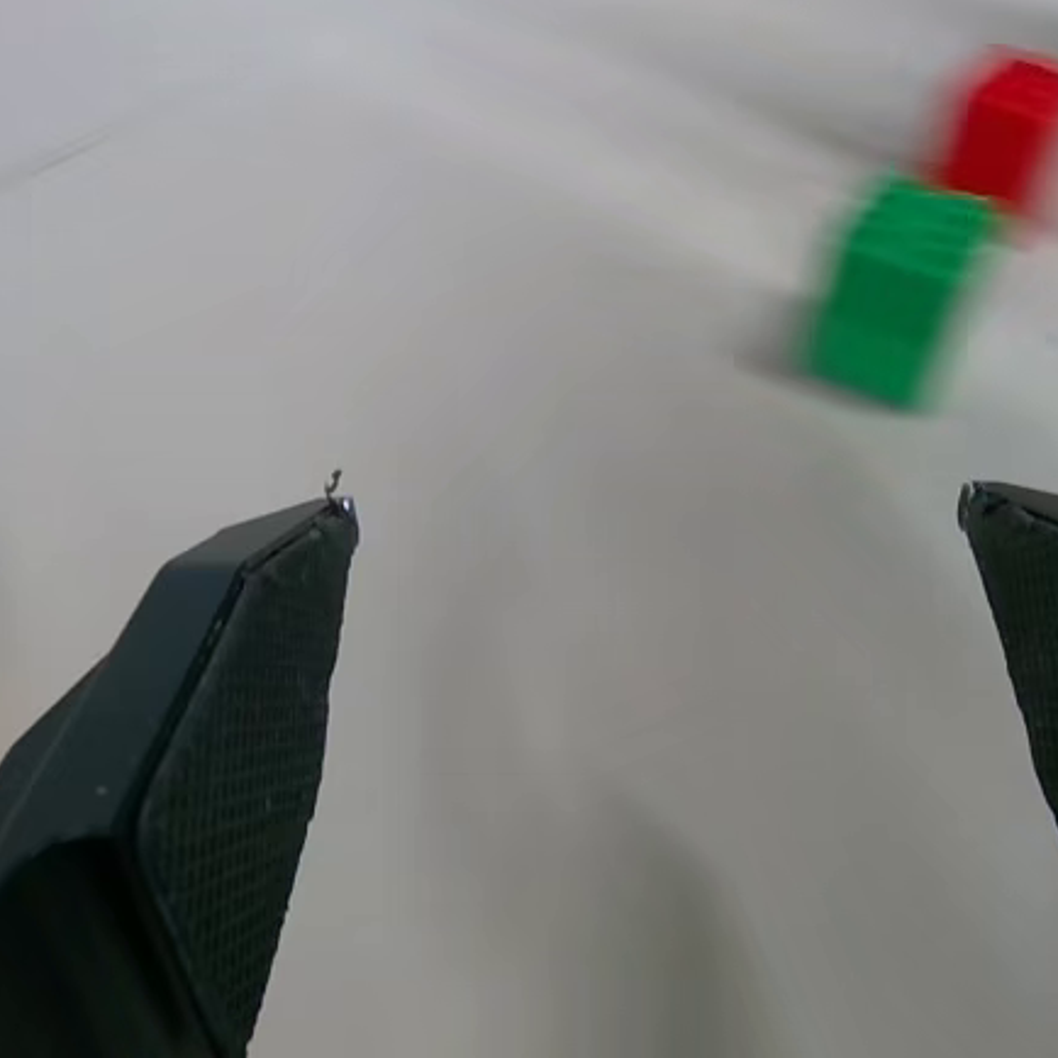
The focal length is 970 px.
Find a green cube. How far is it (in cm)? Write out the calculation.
Position in the image: (905, 259)
Edges: (856, 388), (935, 191)
Span in pixels = √((935 - 856)² + (388 - 191)²) = 212 px
Real span ≈ 4.8 cm
Distance = focal length · real span / span in pixels = 970 · 4.8 / 212 = 22.0 cm
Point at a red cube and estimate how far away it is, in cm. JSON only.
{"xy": [1020, 113], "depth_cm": 25.4}
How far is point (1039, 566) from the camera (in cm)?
8.7
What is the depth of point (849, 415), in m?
0.228
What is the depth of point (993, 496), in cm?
9.9
